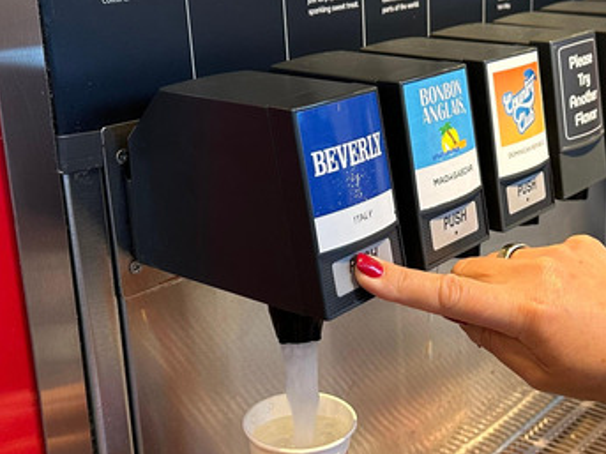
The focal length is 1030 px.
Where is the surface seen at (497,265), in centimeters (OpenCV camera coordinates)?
(15, 3, 76)

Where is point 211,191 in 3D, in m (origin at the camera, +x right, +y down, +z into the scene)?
(-0.06, -0.02, 0.70)

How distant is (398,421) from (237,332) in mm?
279

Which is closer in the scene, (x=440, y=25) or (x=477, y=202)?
(x=477, y=202)

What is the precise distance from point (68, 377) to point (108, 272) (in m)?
0.08

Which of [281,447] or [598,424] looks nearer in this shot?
[281,447]

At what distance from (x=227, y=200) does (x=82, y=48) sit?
0.15 metres

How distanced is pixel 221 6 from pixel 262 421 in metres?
0.33

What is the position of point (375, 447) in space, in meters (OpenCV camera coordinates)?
(0.08, 0.23, 1.08)

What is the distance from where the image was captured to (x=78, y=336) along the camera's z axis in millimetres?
780

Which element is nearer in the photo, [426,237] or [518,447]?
[426,237]

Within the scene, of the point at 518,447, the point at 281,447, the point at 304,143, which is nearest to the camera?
the point at 304,143

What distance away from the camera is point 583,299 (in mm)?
761

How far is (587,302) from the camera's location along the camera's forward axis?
0.76 meters

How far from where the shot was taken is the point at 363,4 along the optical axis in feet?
3.10

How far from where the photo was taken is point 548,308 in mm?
744

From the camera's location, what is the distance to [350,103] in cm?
67

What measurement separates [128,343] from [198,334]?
0.25 ft

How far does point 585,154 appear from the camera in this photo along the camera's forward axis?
0.94 metres

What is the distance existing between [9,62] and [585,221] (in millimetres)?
870

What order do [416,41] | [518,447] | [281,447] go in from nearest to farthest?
1. [281,447]
2. [416,41]
3. [518,447]

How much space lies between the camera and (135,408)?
83 centimetres

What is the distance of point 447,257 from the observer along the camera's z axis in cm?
78
